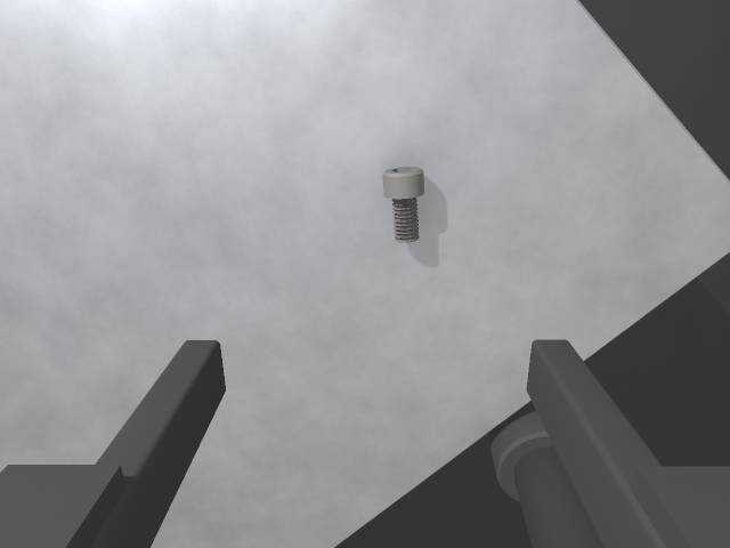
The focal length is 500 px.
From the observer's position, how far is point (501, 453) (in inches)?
18.44

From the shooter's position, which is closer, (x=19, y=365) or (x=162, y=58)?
(x=162, y=58)

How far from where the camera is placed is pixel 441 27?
0.355 m

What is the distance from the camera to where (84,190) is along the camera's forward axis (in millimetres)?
417

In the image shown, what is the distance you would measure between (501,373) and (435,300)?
9.5 centimetres

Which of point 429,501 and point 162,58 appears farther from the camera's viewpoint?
point 429,501

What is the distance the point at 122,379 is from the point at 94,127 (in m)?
0.235

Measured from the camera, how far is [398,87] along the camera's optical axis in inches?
14.62

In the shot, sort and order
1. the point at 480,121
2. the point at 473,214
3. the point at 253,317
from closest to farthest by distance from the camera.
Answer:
1. the point at 480,121
2. the point at 473,214
3. the point at 253,317

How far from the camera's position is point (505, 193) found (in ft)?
1.295

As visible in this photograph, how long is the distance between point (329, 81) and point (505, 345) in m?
0.264

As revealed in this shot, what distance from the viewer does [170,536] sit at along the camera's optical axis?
0.558m

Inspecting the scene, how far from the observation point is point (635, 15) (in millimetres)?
929

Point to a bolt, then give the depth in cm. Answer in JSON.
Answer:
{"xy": [404, 200], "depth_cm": 37.7}

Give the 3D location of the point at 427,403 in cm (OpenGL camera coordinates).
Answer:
(5.8, -12.1, -47.2)

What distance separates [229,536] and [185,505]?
61 mm

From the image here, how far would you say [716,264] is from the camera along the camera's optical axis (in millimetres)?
1091

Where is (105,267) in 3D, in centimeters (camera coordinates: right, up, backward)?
(-22.8, 0.5, -44.2)
